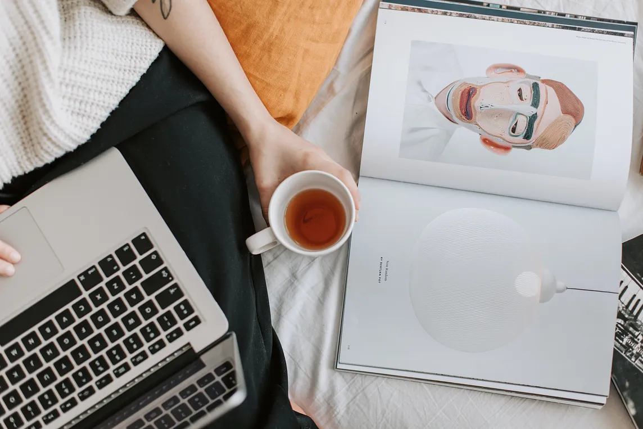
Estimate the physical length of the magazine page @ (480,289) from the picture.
28 centimeters
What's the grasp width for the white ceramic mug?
8 centimeters
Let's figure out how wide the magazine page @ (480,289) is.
20 centimeters
